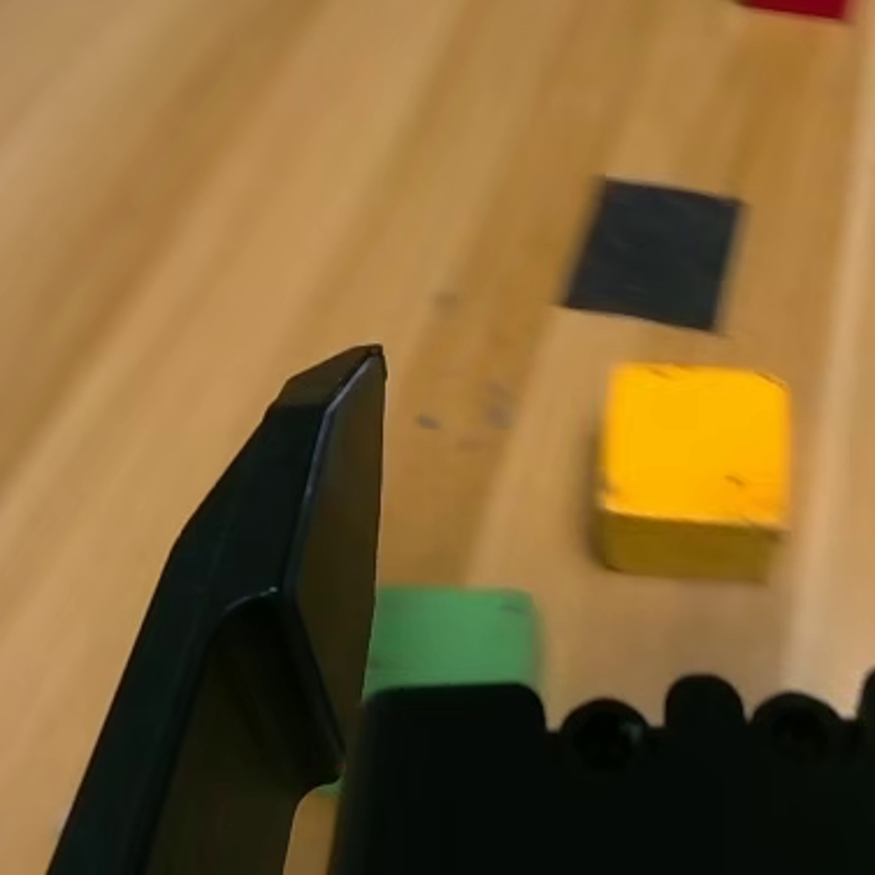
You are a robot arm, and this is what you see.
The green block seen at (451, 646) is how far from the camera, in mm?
187 mm.
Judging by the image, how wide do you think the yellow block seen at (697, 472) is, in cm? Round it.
4 cm.
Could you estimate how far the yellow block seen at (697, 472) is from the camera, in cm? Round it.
21 cm.
